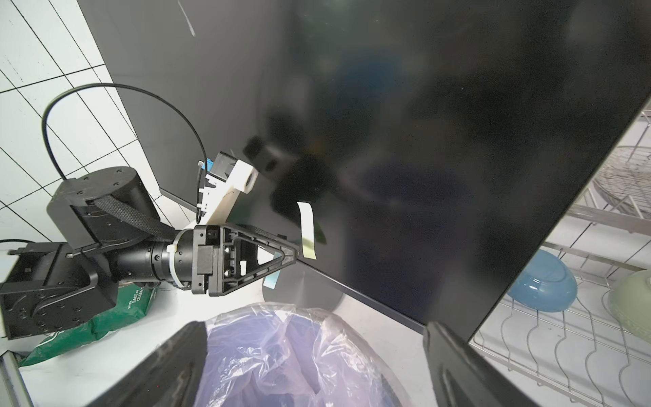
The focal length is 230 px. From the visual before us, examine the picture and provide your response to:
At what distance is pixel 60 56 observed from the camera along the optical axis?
1.540ft

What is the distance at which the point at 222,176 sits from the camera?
0.880 ft

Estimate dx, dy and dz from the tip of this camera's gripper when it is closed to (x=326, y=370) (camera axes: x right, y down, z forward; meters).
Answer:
(0.008, 0.080, 0.096)

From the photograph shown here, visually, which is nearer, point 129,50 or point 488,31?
point 488,31

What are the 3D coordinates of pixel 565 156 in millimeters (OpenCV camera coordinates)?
(150, -26, 137)

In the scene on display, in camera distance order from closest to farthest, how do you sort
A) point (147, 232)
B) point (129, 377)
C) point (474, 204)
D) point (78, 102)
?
1. point (129, 377)
2. point (474, 204)
3. point (147, 232)
4. point (78, 102)

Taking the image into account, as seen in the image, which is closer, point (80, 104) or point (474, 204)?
point (474, 204)

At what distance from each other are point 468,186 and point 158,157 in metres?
0.480

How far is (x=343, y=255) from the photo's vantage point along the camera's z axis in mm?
287

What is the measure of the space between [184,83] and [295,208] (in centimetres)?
19.9

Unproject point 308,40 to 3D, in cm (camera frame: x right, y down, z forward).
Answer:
(-0.7, -12.1, 18.1)

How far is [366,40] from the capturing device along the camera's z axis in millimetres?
161

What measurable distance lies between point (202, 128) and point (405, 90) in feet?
0.861

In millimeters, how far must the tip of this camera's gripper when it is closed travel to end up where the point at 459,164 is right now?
151

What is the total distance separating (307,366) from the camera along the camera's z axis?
21.6 cm

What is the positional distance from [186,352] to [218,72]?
25.3cm

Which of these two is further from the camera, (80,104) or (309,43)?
(80,104)

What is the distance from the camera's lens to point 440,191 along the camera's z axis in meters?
0.186

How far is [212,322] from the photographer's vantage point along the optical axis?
0.206 metres

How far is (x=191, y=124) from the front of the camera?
12.47 inches

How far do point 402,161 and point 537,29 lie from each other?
3.89 inches

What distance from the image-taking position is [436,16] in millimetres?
136

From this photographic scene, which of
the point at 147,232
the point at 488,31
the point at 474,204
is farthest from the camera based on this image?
the point at 147,232

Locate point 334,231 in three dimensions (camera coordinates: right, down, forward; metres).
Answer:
(0.022, 0.031, 0.274)

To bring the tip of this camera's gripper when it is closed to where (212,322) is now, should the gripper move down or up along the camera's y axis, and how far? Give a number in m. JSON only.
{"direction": "down", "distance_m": 0.050}

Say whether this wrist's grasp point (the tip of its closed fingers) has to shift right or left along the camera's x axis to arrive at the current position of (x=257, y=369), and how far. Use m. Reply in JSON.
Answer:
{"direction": "left", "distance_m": 0.059}

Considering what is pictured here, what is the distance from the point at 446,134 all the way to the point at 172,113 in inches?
13.82
